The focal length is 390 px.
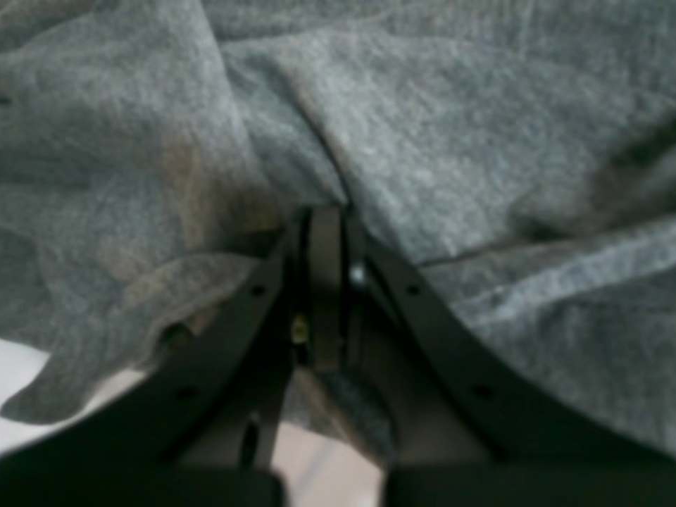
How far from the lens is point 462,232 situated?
0.13 meters

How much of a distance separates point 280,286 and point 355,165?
0.206 feet

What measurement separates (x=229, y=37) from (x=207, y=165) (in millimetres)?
65

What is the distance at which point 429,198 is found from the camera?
132mm

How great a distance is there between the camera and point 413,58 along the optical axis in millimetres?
135

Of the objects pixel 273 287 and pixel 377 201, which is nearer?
pixel 273 287

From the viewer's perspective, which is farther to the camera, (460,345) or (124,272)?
(124,272)

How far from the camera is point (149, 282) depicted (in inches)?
4.92

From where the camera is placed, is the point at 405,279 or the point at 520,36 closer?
the point at 405,279

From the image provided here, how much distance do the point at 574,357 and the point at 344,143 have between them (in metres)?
0.10

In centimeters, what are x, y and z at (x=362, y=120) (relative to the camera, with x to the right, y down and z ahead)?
(0.9, -4.7, 13.6)

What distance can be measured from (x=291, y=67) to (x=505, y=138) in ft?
0.26

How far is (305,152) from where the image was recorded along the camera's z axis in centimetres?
13.6

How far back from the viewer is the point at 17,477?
0.134ft

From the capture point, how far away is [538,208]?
12.9 cm

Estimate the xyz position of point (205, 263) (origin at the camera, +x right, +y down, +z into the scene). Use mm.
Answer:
(-42, 3, 123)

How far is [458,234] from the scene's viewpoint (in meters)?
0.13
